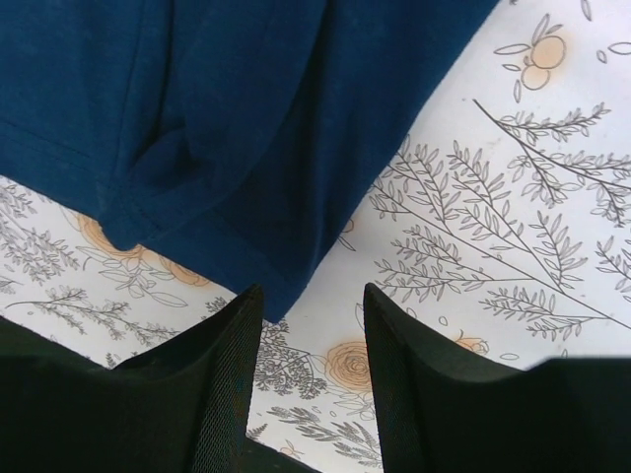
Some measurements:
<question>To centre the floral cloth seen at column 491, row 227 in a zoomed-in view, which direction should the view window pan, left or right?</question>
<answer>right</answer>
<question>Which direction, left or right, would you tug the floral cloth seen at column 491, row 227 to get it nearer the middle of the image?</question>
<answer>left</answer>
